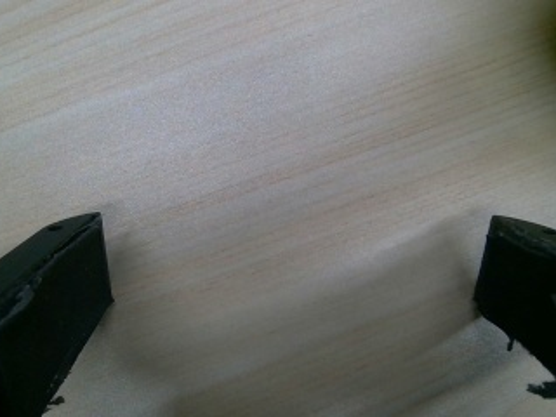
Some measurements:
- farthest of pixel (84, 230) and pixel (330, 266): Pixel (330, 266).
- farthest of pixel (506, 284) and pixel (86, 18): Pixel (86, 18).
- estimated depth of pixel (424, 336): 10 centimeters.
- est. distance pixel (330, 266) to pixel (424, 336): 3 centimeters.
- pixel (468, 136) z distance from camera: 11 centimeters.
